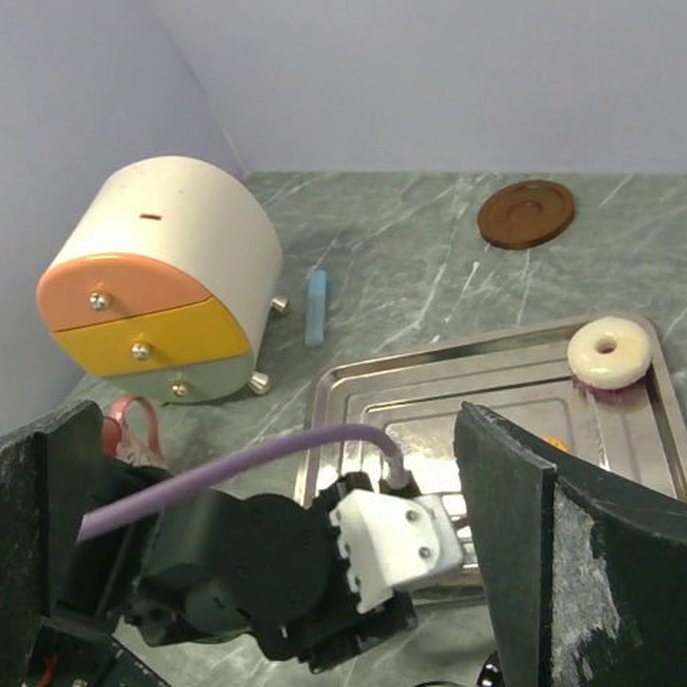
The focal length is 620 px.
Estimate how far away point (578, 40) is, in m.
0.65
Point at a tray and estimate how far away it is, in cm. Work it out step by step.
Location: (501, 371)
Edge pixels: (306, 422), (678, 410)
Span in the image = √((678 - 306)² + (422 - 410)²) = 372 px
True span ≈ 34.8 cm
Distance = focal length × true span / span in the image = 620 × 34.8 / 372 = 58.0 cm
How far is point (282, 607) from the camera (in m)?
0.28
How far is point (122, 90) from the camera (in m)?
0.93
